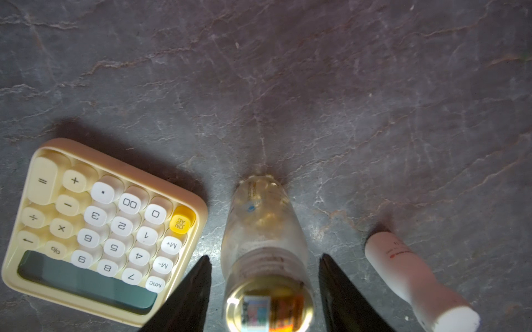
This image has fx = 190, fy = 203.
1. If something struck the cream calculator on its left as seen in the photo, would the cream calculator move toward the edge or the middle of the frame?
the middle
2. If we want the small white bottle at pixel <444, 313> and the cream calculator less likely to touch, which way should the small white bottle at pixel <444, 313> be nudged sideways in the picture, right or left?
right
3. Which of the small white bottle at pixel <444, 313> or the cream calculator leaves more empty space between itself and the top of the image?
the small white bottle
4. If this photo were flipped top-to-bottom, on which side would the small white bottle at pixel <444, 313> appear, right or left?
right
